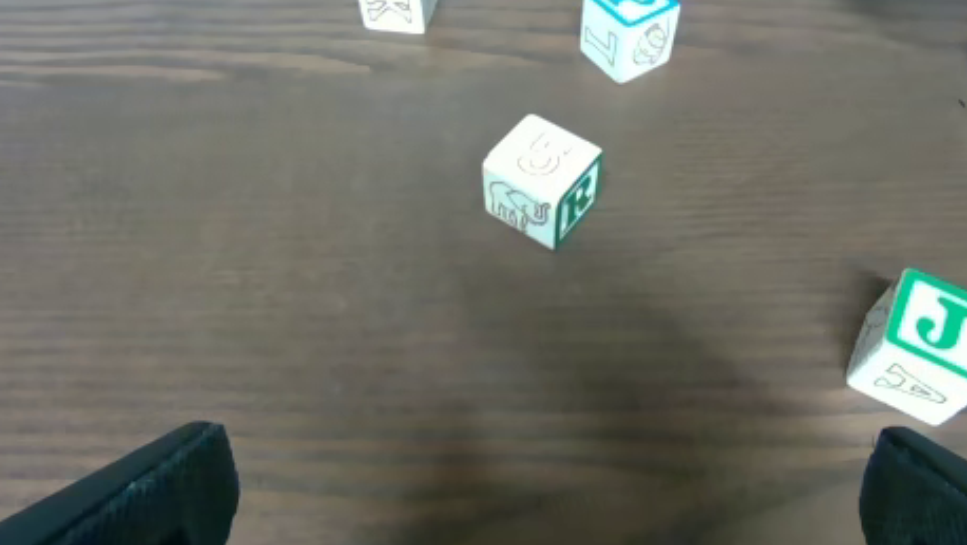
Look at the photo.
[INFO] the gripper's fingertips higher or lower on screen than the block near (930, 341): Lower.
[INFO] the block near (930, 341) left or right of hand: Right.
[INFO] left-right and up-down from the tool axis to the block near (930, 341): Right by 4.3 inches; down by 1.7 inches.
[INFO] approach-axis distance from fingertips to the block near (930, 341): 3.5 inches.
